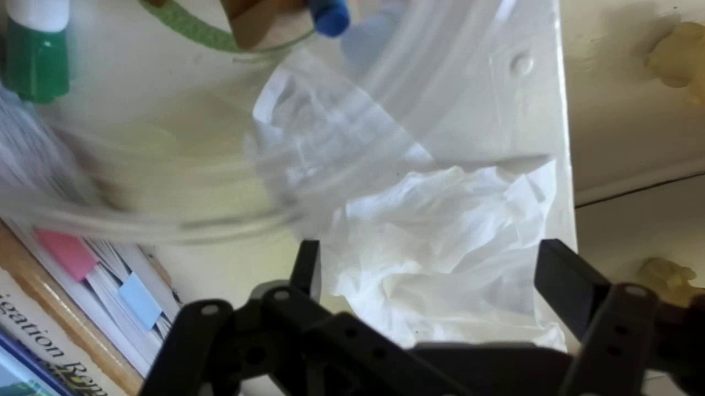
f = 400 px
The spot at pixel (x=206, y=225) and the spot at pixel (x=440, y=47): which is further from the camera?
spot at pixel (x=206, y=225)
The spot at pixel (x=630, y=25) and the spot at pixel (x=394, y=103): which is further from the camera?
spot at pixel (x=630, y=25)
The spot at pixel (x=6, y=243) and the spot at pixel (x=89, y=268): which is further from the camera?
spot at pixel (x=89, y=268)
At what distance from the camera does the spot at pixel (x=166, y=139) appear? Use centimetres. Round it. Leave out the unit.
17
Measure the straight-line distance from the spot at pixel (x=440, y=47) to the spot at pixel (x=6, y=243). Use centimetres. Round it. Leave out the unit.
17
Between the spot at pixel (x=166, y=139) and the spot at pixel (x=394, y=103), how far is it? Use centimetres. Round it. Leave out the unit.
10
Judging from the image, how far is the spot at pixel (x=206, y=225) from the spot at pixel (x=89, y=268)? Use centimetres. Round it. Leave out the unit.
5
